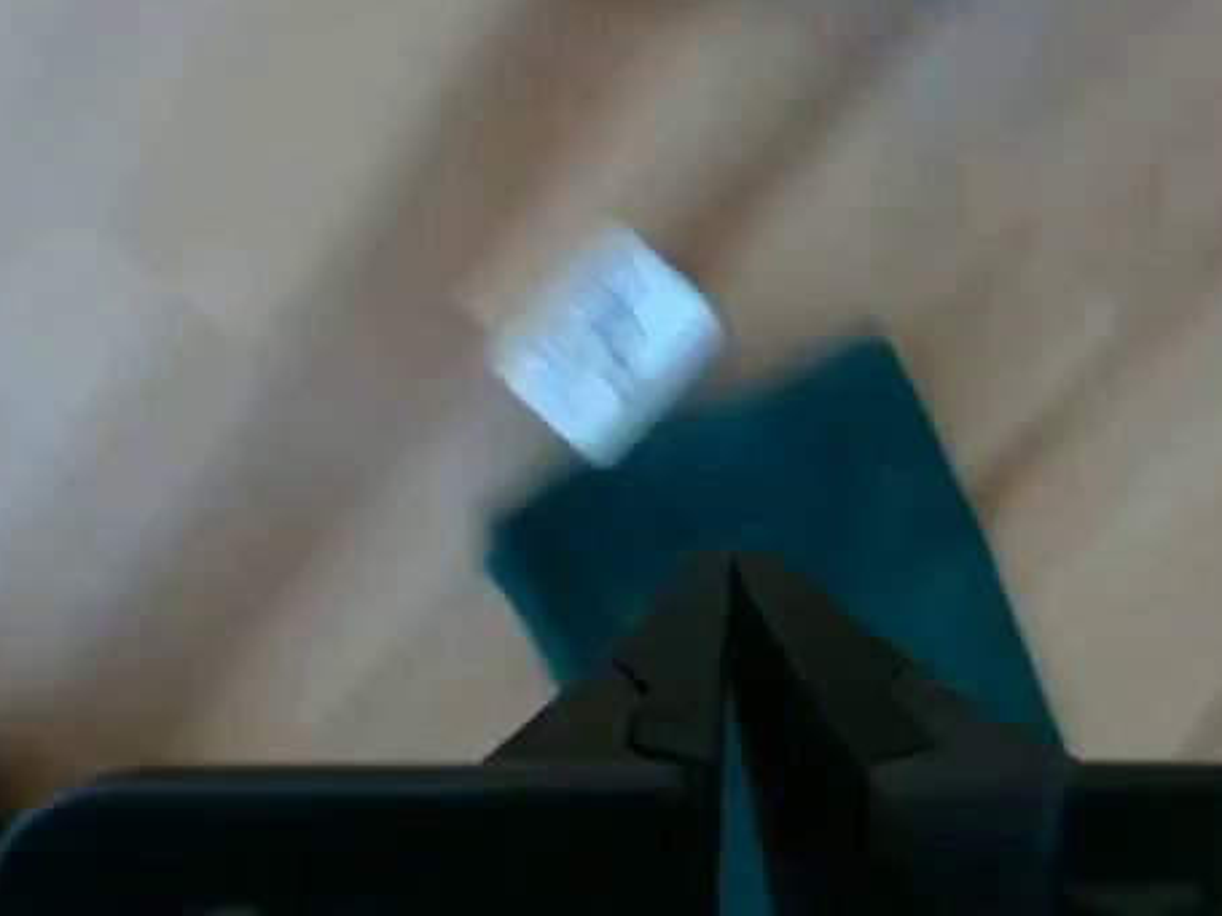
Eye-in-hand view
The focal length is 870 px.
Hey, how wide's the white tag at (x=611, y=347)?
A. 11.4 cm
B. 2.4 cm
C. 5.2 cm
C
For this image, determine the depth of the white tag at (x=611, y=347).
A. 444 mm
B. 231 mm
B
